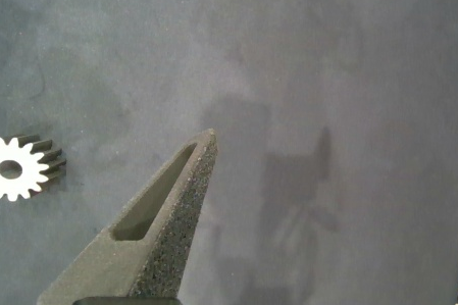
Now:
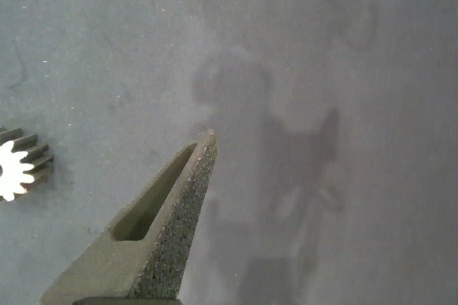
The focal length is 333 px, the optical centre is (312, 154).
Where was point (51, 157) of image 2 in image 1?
[64, 161]
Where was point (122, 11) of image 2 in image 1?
[131, 30]
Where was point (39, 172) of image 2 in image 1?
[52, 173]
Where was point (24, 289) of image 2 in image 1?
[34, 287]
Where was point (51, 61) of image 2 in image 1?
[67, 75]
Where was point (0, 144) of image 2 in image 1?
[20, 146]
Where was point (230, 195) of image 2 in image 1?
[226, 196]
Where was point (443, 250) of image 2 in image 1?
[433, 250]
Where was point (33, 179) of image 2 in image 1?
[47, 178]
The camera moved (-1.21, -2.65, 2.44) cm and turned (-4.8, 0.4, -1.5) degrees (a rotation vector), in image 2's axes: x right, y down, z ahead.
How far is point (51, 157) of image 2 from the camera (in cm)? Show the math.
Same point in image 1: (64, 161)
Lens distortion: small
With the camera's turn undone = (64, 161) rotated by (4.8, -0.4, 1.5) degrees = (60, 126)
Parallax in y = 126 − 157 = -31 px
Pixels from centre = 126 − 154 = -28 px
Depth = (focal length × move down − pixels from centre × move ahead) ÷ parallax = (333 × (-2.65) − (-28) × 2.44) ÷ (-31) = (-882.45 − (-68.32)) ÷ (-31) = -814.13 ÷ (-31) = 26.3 cm
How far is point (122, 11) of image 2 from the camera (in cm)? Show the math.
Same point in image 1: (131, 30)
Lens distortion: small
With the camera's turn undone = (131, 30) rotated by (4.8, -0.4, 1.5) degrees = (125, -8)
Parallax in y = -8 − 11 = -19 px
Pixels from centre = -8 − 154 = -162 px
Depth = (focal length × move down − pixels from centre × move ahead) ÷ parallax = (333 × (-2.65) − (-162) × 2.44) ÷ (-19) = (-882.45 − (-395.28)) ÷ (-19) = -487.17 ÷ (-19) = 25.6 cm
